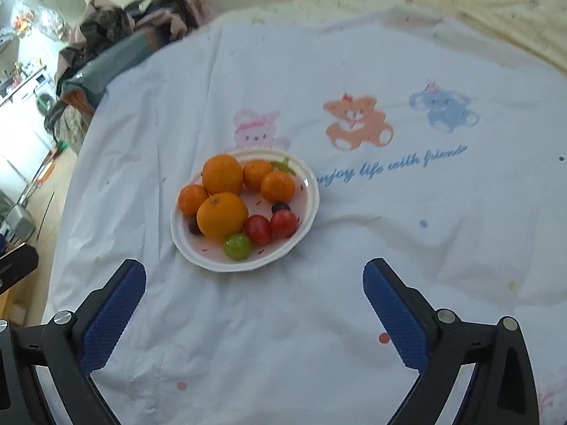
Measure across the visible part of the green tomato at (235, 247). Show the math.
Actual size ≈ 3.1 cm
Edges: (223, 247), (251, 247)
Apparent size = 251 - 223 = 28 px
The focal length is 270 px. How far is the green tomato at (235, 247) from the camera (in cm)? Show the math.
Depth = focal length * actual size / apparent size = 270 * 3.1 / 28 = 29.9 cm
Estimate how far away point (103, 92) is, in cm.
52.0
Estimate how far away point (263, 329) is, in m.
0.238
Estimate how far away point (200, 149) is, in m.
0.451
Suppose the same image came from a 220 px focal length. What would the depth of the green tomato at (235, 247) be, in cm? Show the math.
Depth = focal length * actual size / apparent size = 220 * 3.1 / 28 = 24.4 cm
